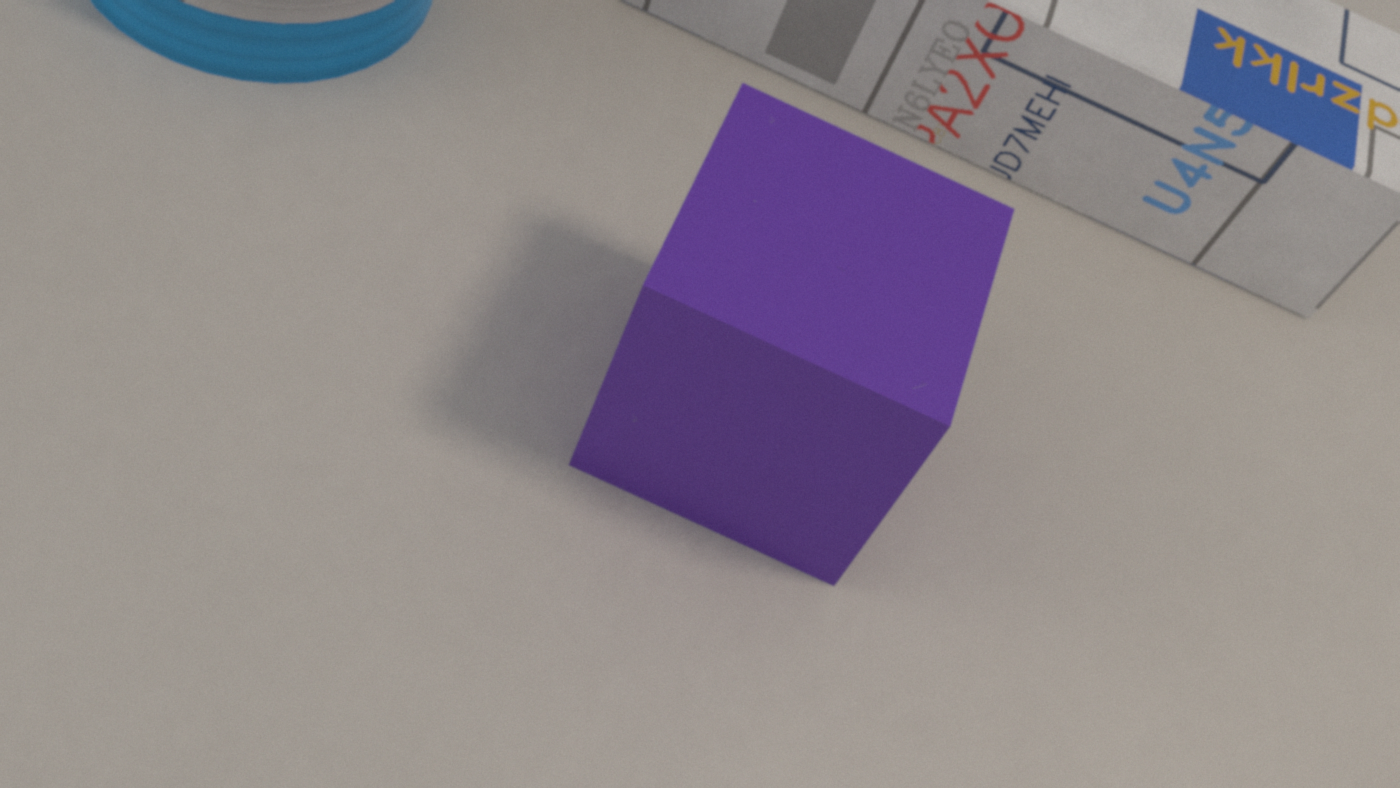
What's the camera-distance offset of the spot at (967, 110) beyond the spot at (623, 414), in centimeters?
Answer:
7.6
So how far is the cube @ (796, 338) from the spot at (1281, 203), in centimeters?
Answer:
13.7
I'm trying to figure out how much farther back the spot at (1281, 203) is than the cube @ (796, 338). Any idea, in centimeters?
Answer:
8.9
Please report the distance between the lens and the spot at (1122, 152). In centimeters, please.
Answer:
32.8
